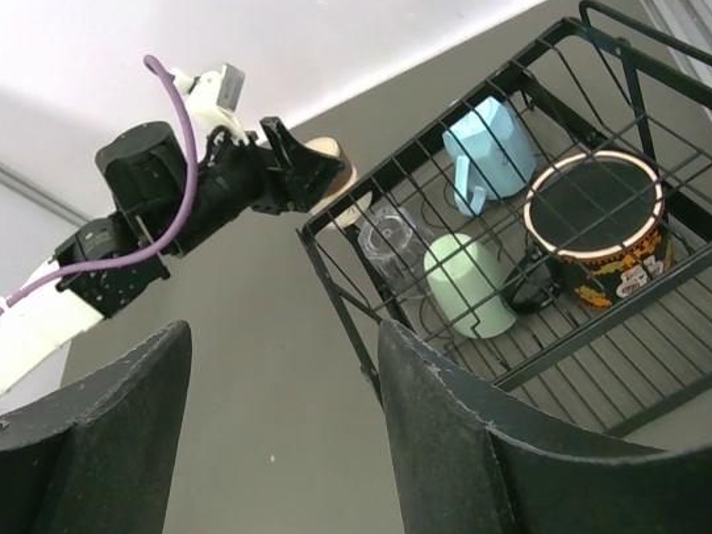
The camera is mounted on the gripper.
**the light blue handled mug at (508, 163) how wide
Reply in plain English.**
A grasp on the light blue handled mug at (508, 163) requires a jaw opening of about 8.6 centimeters.

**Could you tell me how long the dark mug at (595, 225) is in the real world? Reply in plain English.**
The longest visible dimension of the dark mug at (595, 225) is 13.9 centimeters.

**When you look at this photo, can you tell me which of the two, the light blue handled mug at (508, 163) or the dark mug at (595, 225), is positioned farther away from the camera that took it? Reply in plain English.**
Between the light blue handled mug at (508, 163) and the dark mug at (595, 225), the greater distance from the camera belongs to the light blue handled mug.

